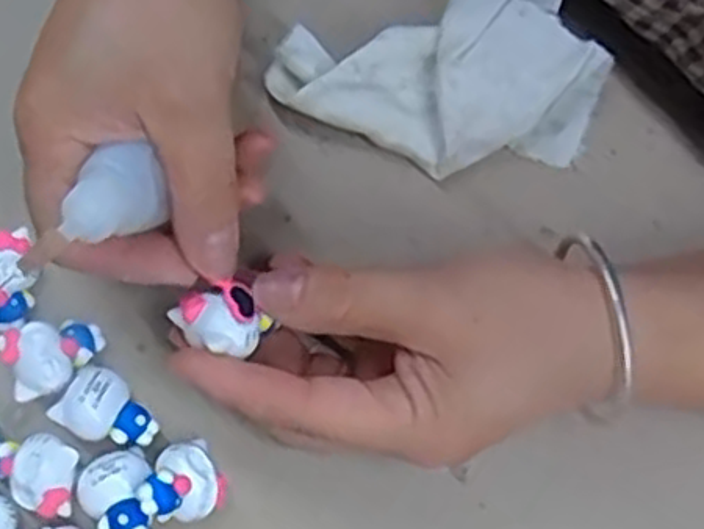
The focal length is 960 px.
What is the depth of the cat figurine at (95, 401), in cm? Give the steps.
Edges: (68, 383), (149, 445)
True size ≈ 3.5 cm
Size in the image = √((149 - 68)² + (445 - 383)²) = 102 px
Distance from the camera = focal length · true size / size in the image = 960 · 3.5 / 102 = 32.9 cm
